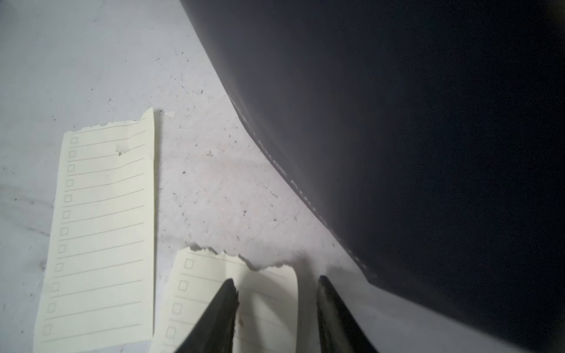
the spot at 186,314 observed depth: 4.0 inches
real distance the spot at 55,77 to the spot at 167,88: 4.6 inches
extra camera distance the spot at 55,77 compared to the spot at 434,337: 3.6 inches
depth order the spot at 180,223 vs the spot at 167,88 - farther: the spot at 167,88
the spot at 180,223 / the spot at 434,337 distance: 5.3 inches
farther object (the spot at 323,228 | the spot at 140,144): the spot at 140,144
